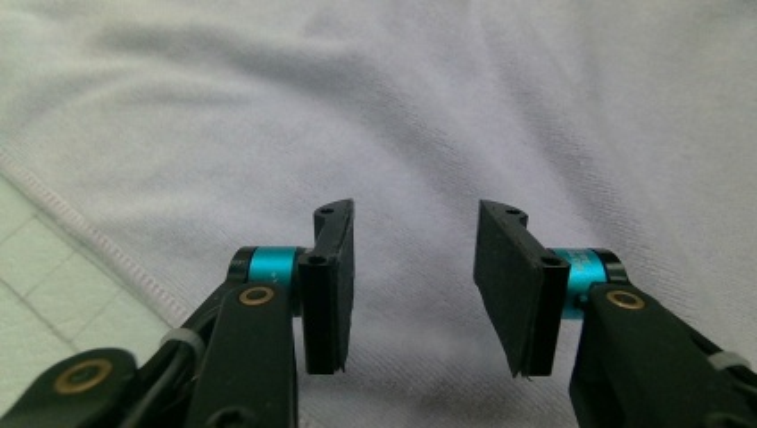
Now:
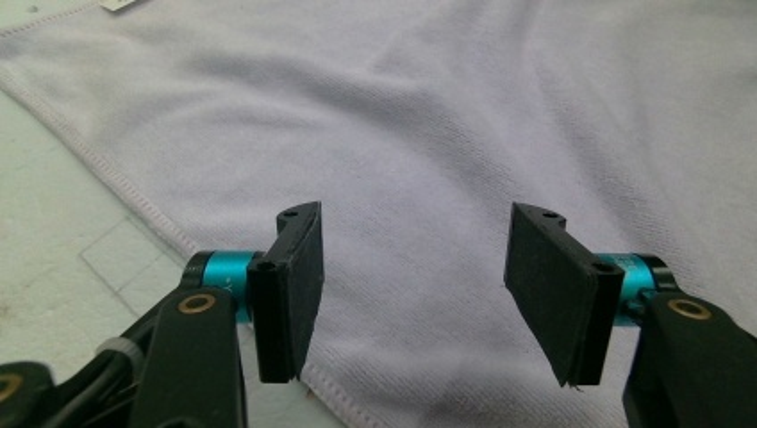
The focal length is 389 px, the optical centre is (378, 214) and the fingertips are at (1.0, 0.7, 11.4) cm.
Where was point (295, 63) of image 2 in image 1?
[216, 31]
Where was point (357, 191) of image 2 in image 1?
[285, 168]
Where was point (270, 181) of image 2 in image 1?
[191, 163]
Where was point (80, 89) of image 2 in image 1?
out of view
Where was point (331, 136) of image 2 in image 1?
[257, 110]
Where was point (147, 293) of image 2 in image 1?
[57, 296]
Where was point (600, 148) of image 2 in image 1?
[545, 104]
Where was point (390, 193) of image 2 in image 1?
[319, 167]
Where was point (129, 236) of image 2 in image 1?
[37, 235]
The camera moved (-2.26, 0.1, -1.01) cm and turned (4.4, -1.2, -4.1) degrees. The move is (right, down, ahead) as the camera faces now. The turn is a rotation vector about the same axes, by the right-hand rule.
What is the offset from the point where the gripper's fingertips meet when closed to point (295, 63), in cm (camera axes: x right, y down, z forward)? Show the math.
In image 1: (216, 31)
Lens distortion: small
Corrected for the turn = (216, 31) rotated by (-4.4, 1.2, 4.1) degrees = (242, 57)
Shift in x = 242 − 295 = -53 px
Pixels from centre = 242 − 378 = -136 px
Depth = (focal length × move right − pixels from centre × move ahead) / shift = (389 × (-2.26) − (-136) × (-1.01)) / (-53) = (-879.14 − 137.36) / (-53) = -1016.5 / (-53) = 19.2 cm
Right of the camera = (x − centre x) × depth / focal length = (295 − 378) × 19.2 / 389 = -4.1 cm
Down from the camera = (y − centre y) × depth / focal length = (63 − 214) × 19.2 / 389 = -7.5 cm
From the fingertips = (right, down, depth) − fingertips = (-4.1, -7.5, 19.2) − (1.0, 0.7, 11.4) = (-5.1, -8.2, 7.8) cm
Between the fingers? no
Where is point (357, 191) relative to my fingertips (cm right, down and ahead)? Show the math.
In image 1: (285, 168)
Lens distortion: small
Corrected for the turn = (285, 168) rotated by (-4.4, 1.2, 4.1) degrees = (297, 192)
Shift in x = 297 − 357 = -60 px
Pixels from centre = 297 − 378 = -81 px
Depth = (focal length × move right − pixels from centre × move ahead) / shift = (389 × (-2.26) − (-81) × (-1.01)) / (-60) = (-879.14 − 81.81) / (-60) = -960.95 / (-60) = 16.0 cm
Right of the camera = (x − centre x) × depth / focal length = (357 − 378) × 16.0 / 389 = -0.9 cm
Down from the camera = (y − centre y) × depth / focal length = (191 − 214) × 16.0 / 389 = -0.9 cm
From the fingertips = (right, down, depth) − fingertips = (-0.9, -0.9, 16.0) − (1.0, 0.7, 11.4) = (-1.9, -1.6, 4.6) cm
Between the fingers? no
